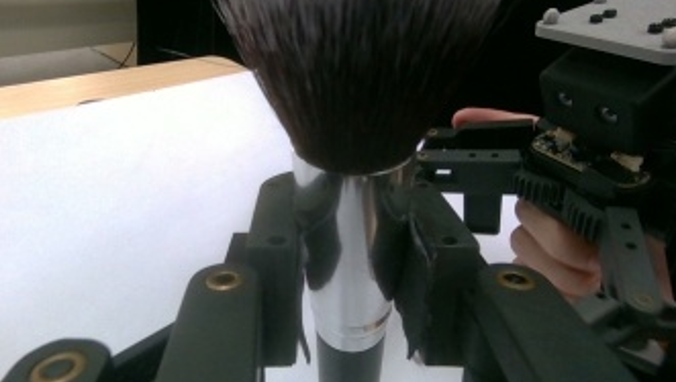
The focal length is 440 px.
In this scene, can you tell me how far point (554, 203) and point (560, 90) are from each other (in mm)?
49

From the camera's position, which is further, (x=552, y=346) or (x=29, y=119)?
(x=29, y=119)

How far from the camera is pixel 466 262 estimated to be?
77 millimetres

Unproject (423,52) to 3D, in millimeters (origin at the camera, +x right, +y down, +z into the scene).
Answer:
(12, -20, 65)

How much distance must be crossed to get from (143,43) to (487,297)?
1.423m

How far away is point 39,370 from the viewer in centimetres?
5.3

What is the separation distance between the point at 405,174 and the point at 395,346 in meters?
0.210

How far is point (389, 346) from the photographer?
265mm

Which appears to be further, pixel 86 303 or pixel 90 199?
pixel 90 199

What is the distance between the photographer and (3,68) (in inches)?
51.18

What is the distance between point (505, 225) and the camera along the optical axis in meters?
0.415

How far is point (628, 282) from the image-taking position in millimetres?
149

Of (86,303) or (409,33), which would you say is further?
(86,303)

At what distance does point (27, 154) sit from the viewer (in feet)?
1.016

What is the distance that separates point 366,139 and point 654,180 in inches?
6.23

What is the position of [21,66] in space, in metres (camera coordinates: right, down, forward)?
(-1.028, -0.405, 1.344)

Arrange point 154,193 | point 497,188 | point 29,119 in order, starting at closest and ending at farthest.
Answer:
1. point 497,188
2. point 154,193
3. point 29,119

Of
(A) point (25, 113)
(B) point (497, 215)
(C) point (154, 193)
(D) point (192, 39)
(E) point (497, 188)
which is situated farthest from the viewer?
(D) point (192, 39)

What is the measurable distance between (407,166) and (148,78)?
1.686 feet

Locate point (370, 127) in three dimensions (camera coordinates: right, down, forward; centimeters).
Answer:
(0.5, -1.0, 7.1)

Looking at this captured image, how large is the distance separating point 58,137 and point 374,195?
34.8 centimetres

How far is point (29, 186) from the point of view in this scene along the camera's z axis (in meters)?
0.282

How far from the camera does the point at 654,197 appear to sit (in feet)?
0.591
